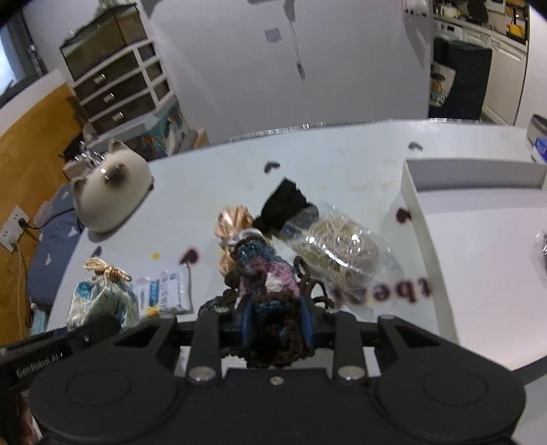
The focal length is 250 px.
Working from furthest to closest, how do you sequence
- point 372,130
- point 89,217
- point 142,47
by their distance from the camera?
point 142,47
point 372,130
point 89,217

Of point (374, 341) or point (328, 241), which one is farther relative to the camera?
point (328, 241)

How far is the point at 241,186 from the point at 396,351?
37.8cm

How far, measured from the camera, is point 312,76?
3.004ft

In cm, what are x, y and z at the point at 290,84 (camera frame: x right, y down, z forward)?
(5.1, -65.8, 94.9)

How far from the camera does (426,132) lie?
411 millimetres

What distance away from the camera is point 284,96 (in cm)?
99.5

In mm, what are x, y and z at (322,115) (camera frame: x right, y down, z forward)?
(200, -559, 1057)

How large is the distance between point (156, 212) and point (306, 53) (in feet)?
2.895

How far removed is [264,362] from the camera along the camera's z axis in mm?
125

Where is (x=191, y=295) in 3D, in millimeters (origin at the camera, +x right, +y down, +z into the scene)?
(-110, 73, 302)

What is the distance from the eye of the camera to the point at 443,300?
0.659ft

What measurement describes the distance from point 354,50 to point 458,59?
21.91 inches

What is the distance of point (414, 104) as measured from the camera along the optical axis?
0.966 metres

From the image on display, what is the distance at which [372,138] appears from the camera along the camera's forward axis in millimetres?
425

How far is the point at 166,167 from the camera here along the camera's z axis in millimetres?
506

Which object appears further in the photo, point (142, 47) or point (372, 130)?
point (142, 47)

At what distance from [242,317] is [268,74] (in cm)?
108.9

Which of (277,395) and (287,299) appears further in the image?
(287,299)

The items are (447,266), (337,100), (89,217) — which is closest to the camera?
(447,266)

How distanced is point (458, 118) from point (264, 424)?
154.8 centimetres

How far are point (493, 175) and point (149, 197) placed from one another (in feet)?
2.031

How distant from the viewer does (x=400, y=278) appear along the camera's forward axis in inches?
10.29
